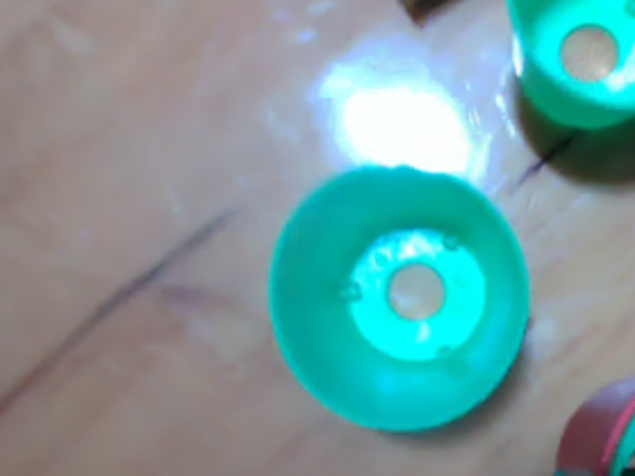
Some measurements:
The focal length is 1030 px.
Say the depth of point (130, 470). 16 in
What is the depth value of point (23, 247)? 16 in
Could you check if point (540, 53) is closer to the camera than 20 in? yep
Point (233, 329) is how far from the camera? 16 in
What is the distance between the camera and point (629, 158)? 15 in
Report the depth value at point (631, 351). 15 in
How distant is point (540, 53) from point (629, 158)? 2 in
